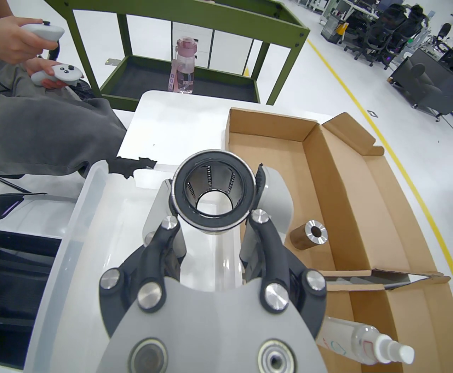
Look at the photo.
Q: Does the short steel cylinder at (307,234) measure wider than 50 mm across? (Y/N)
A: N
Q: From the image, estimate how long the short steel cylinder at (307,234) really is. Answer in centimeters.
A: It's 6 cm long.
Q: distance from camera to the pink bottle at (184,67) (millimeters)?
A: Around 683 mm.
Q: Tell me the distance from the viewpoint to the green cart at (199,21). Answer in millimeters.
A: It's 422 mm away.
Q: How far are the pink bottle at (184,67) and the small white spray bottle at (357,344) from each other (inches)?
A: ~35 in
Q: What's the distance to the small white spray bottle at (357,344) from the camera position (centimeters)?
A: I'd say 16 cm.
